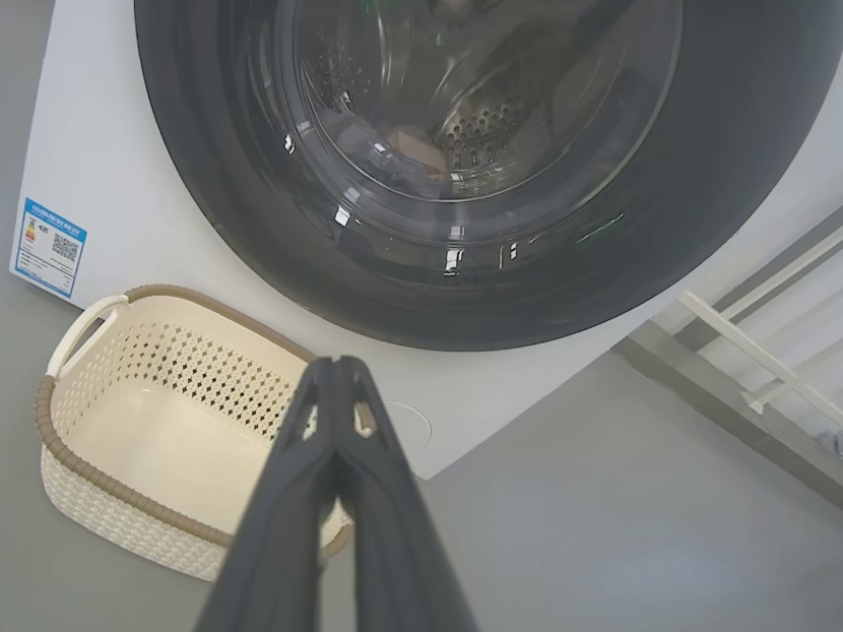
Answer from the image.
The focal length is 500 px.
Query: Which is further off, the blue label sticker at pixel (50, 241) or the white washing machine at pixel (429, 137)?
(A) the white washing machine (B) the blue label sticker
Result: (B)
